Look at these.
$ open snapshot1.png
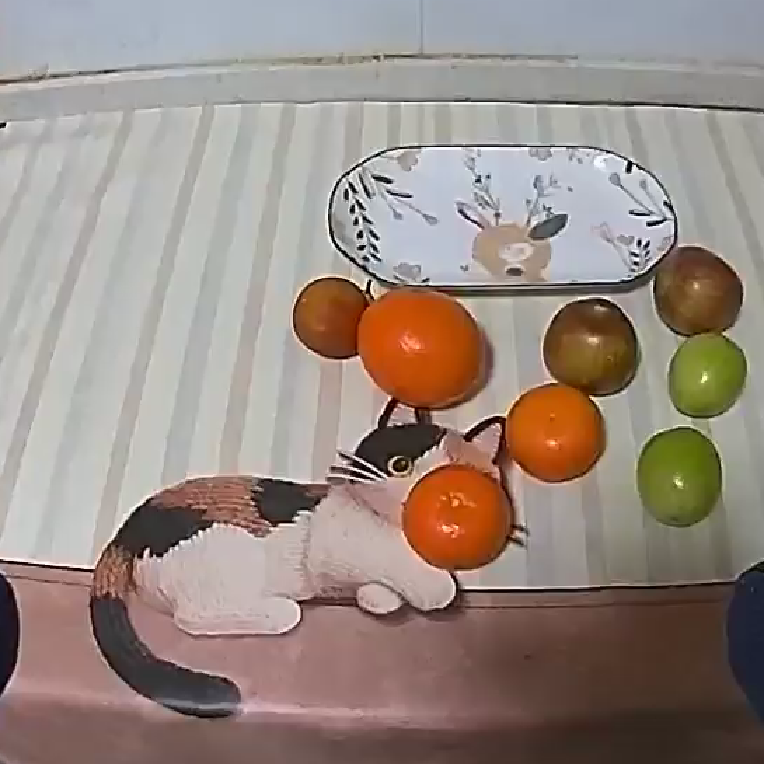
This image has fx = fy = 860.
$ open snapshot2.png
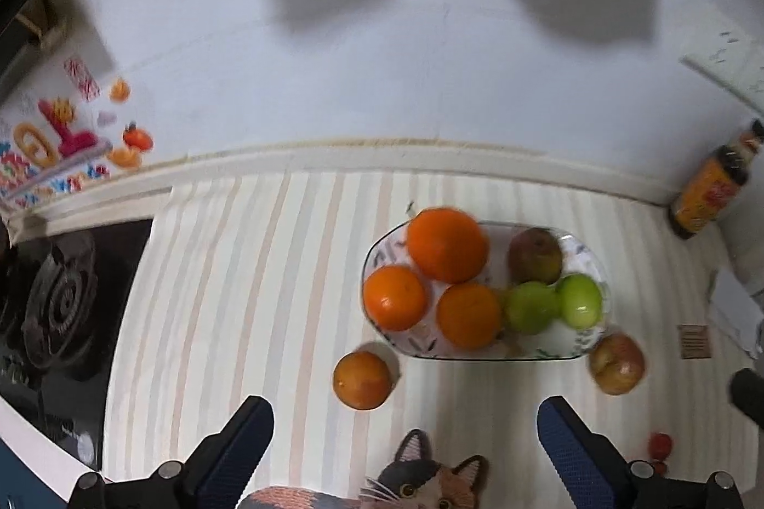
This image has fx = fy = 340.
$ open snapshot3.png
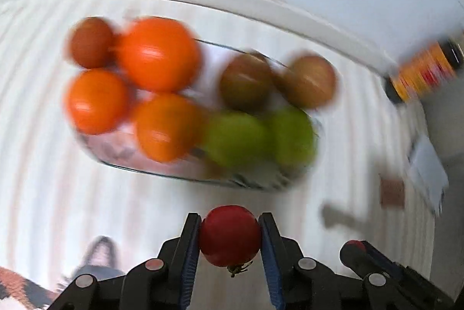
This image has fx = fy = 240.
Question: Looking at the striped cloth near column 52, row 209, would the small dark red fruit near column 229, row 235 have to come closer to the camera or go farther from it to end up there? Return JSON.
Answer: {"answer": "farther"}

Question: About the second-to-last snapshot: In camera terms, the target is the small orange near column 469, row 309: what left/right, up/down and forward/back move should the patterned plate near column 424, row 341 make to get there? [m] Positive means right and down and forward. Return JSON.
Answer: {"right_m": 0.039, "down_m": -0.033, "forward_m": -0.033}

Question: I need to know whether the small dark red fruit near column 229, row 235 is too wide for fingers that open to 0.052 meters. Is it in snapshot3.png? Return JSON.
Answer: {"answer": false}

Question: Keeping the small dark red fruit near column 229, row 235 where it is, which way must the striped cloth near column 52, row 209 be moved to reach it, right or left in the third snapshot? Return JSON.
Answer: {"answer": "right"}

